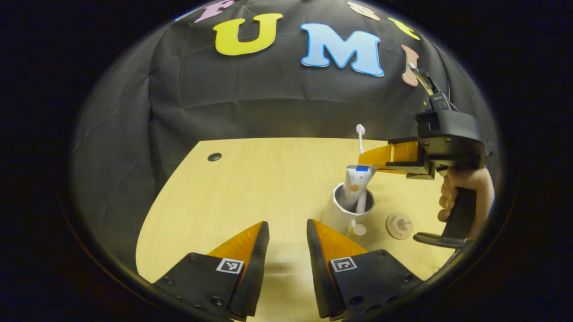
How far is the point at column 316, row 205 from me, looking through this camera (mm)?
The point at column 316, row 205 appears at a camera distance of 318 millimeters.
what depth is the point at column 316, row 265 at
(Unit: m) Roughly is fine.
In this image, the depth of the point at column 316, row 265 is roughly 0.07 meters.
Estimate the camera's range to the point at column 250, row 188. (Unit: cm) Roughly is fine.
The camera sees the point at column 250, row 188 at a depth of 36 centimeters.
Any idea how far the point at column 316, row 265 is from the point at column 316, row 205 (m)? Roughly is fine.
Measured in 3D, the distance from the point at column 316, row 265 to the point at column 316, row 205 is 0.25 meters.
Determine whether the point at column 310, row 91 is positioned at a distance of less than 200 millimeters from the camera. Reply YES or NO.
NO
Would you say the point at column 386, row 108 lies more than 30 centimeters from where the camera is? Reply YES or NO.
YES
